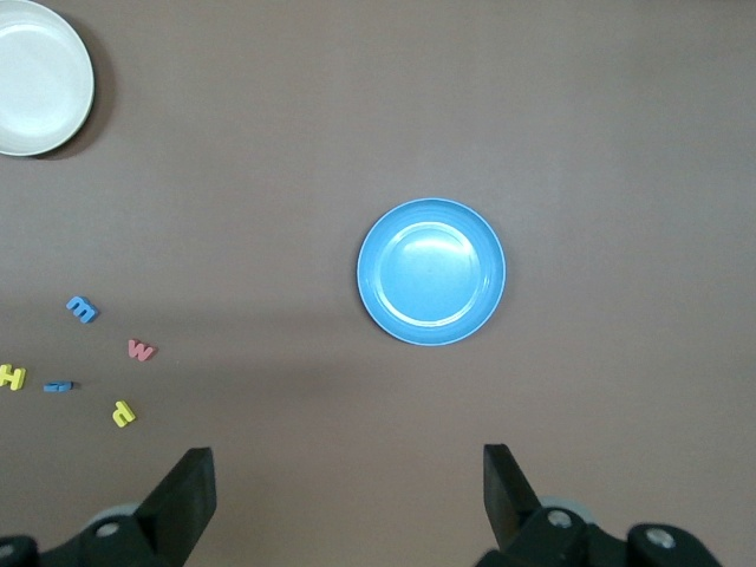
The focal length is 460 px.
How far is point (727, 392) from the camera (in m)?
0.642
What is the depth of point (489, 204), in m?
0.627
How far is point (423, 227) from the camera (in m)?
0.626
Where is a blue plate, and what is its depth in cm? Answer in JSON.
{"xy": [431, 266], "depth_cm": 63.0}
